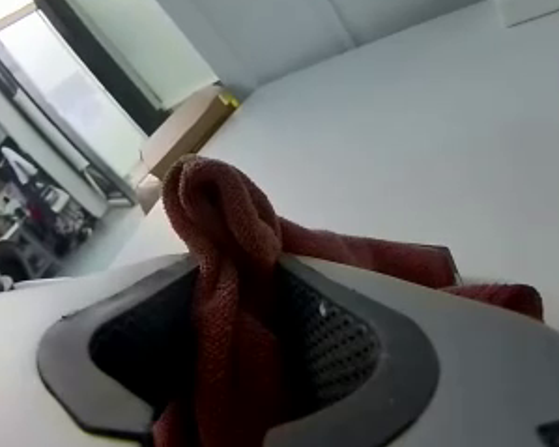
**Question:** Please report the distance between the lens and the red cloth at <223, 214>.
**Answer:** ~10.5 cm.

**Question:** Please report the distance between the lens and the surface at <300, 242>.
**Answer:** ~12.6 cm.

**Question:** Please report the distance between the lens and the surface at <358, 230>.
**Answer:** ~24.5 cm.

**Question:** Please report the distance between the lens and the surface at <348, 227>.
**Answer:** ~25.3 cm.

